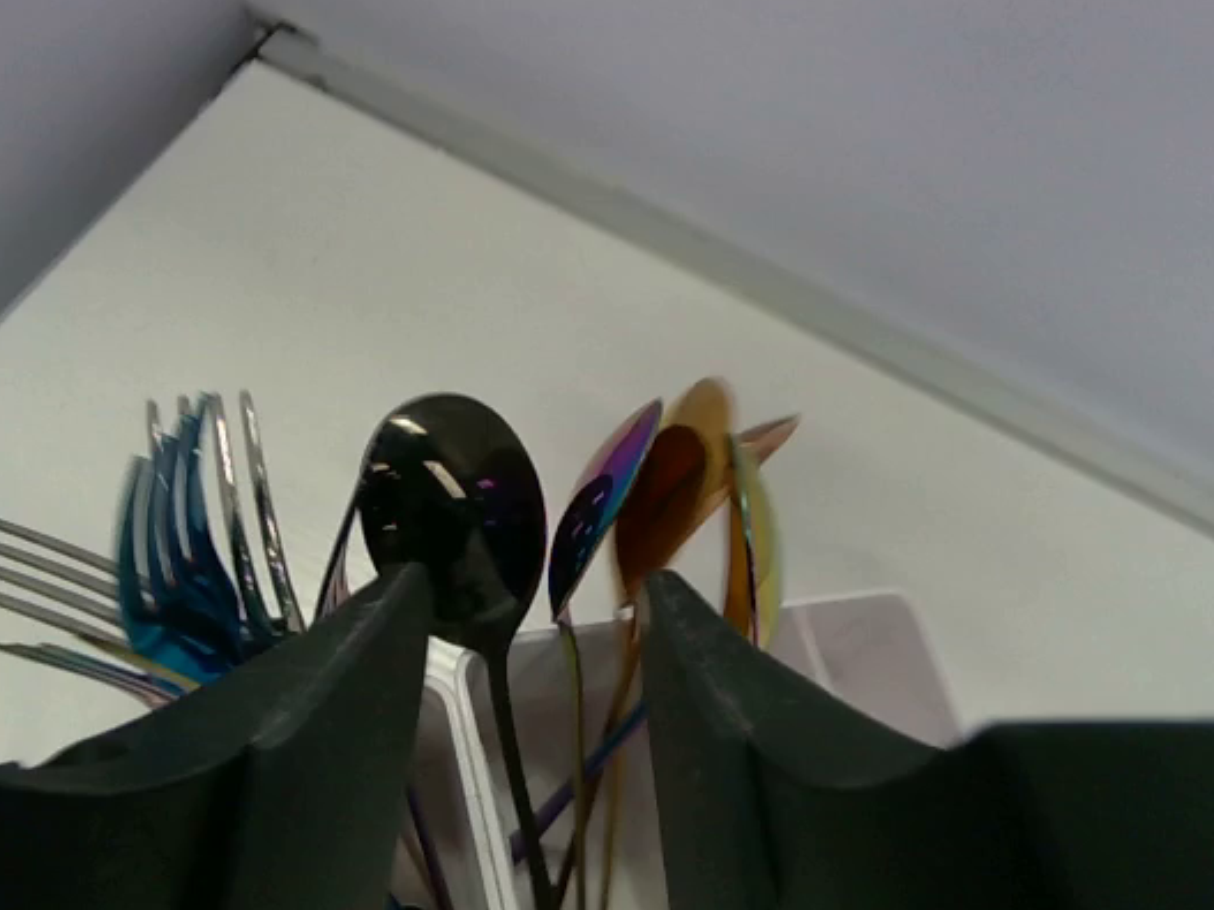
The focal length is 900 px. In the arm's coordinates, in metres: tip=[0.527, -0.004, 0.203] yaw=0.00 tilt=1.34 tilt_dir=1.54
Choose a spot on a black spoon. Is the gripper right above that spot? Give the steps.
Black spoon: at (450, 491)
Where the gripper would land: (512, 648)
Gap right in the image ≈ -0.015 m
Gap up in the image ≈ 0.025 m
Image right, in the arm's axes = (cos(yaw), sin(yaw)) = (cos(0.00), sin(0.00)) = (1.000, 0.000)
Image up, in the arm's axes = (-sin(yaw), cos(yaw)) = (0.000, 1.000)
Move = gap right × image right + gap up × image up = -0.015 × (1.000, 0.000) + 0.025 × (0.000, 1.000) = (-0.015, 0.025) m
Target = tip + move = (0.527, -0.004) + (-0.015, 0.025) = (0.512, 0.021) m
Length of the move = √((-0.015)² + 0.025²) = 0.029 m
Lined up (within 0.02 m)? 0.029 ≥ 0.02, so no
